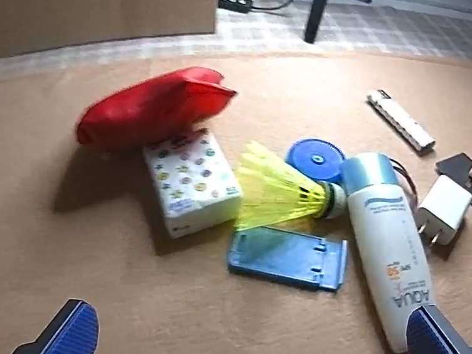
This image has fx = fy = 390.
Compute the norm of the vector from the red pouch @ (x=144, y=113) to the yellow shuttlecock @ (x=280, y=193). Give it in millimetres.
109 millimetres

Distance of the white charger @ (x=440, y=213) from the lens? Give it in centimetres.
26.9 centimetres

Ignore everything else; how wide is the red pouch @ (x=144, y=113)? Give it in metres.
0.045 metres

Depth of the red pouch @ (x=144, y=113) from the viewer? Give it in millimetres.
258 millimetres

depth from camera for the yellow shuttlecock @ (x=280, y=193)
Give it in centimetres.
24.5 centimetres

